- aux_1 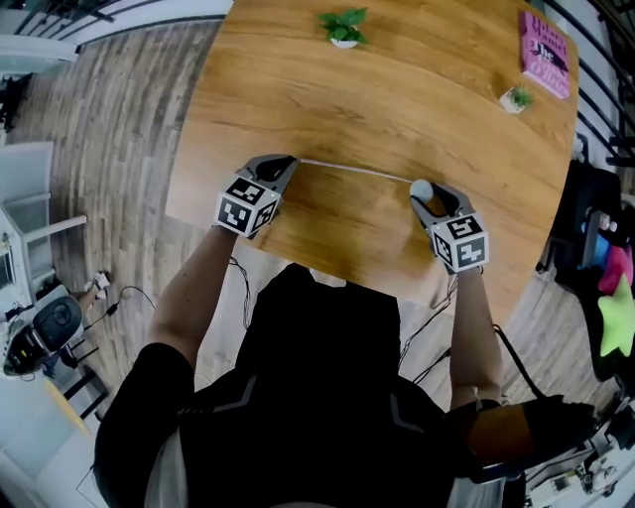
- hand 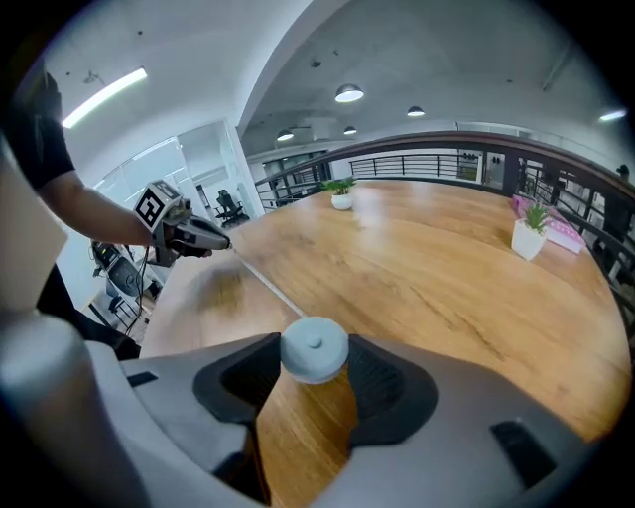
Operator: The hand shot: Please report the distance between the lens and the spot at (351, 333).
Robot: Approx. 12.5 cm
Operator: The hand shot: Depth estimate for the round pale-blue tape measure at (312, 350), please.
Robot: Approx. 9.4 cm
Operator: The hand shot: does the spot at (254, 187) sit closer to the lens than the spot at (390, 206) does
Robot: No
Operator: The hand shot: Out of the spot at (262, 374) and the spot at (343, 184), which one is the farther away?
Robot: The spot at (343, 184)
